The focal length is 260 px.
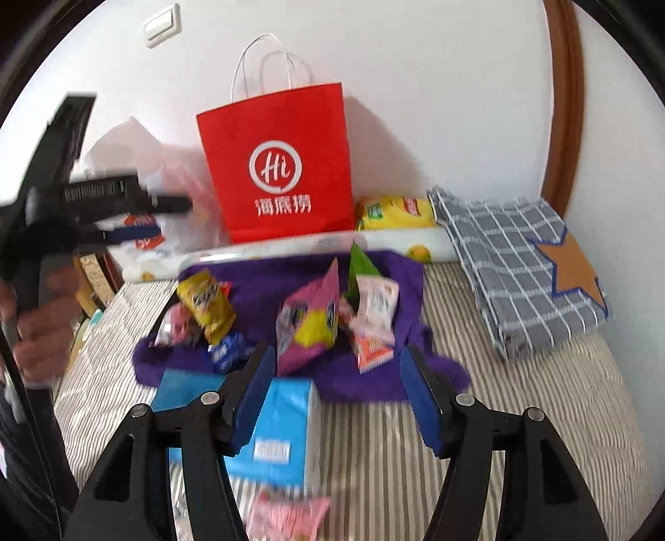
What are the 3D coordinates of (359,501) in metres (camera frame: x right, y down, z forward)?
(0.018, 0.178, 0.152)

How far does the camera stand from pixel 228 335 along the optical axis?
11.09 inches

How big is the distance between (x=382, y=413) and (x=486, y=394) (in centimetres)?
11.0

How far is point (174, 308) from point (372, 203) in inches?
14.34

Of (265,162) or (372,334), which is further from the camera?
(265,162)

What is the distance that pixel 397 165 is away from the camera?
1.457 feet

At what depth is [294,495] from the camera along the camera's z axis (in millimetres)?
159

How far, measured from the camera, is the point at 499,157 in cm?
40.3

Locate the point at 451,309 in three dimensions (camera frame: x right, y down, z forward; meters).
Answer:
(0.149, 0.034, 0.310)

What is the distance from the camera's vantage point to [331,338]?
0.242m

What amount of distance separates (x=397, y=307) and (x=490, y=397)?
0.484ft

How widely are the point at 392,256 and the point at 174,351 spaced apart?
32.6cm

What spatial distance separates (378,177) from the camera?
463 millimetres

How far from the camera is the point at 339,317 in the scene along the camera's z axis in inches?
11.03

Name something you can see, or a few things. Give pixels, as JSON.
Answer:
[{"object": "purple cloth", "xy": [382, 375]}]

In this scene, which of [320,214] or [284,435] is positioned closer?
[284,435]

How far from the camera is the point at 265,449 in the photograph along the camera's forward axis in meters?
0.145

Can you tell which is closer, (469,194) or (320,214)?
(320,214)
